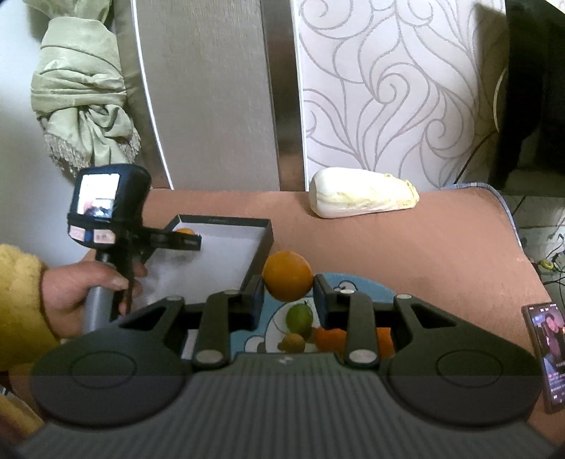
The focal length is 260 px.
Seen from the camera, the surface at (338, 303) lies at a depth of 10cm.
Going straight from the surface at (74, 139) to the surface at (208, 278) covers 39cm.
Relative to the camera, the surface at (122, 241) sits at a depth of 20cm.
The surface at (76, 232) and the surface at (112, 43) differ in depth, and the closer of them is the surface at (76, 232).
